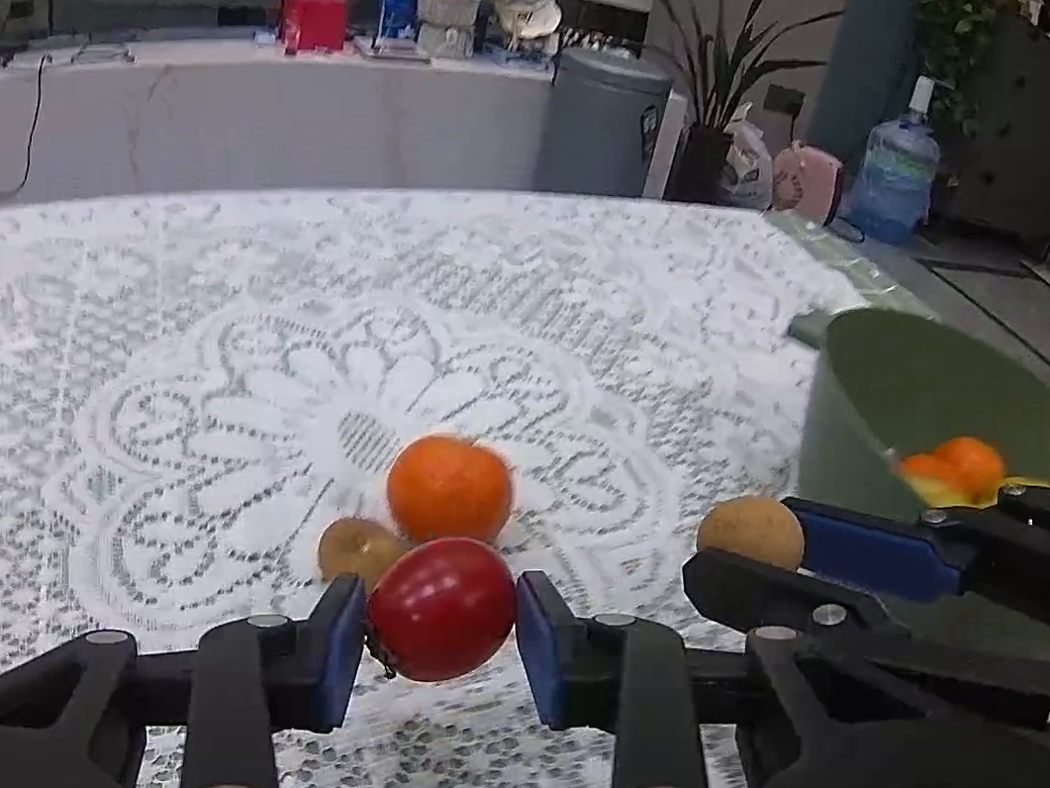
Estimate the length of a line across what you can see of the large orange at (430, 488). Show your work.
Real size ≈ 4.3 cm
Endpoints: (387, 488), (512, 488)
Size in pixels = 512 − 387 = 125 px
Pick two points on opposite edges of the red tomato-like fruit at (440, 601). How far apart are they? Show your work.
Real size ≈ 2.9 cm
Endpoints: (431, 541), (453, 678)
Size in pixels = √((453 − 431)² + (678 − 541)²) = 139 px
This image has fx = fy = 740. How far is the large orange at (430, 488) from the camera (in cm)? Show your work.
Distance = focal length × real size ÷ size in pixels = 740 × 4.3 ÷ 125 = 25.5 cm
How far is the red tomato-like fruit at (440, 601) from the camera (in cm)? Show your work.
Distance = focal length × real size ÷ size in pixels = 740 × 2.9 ÷ 139 = 15.4 cm
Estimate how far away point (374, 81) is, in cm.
146.0
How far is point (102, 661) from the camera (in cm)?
8.8
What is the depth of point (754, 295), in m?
0.503
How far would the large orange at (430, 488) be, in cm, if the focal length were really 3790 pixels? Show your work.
Distance = focal length × real size ÷ size in pixels = 3790 × 4.3 ÷ 125 = 130.4 cm
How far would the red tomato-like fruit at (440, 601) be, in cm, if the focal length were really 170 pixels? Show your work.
Distance = focal length × real size ÷ size in pixels = 170 × 2.9 ÷ 139 = 3.5 cm
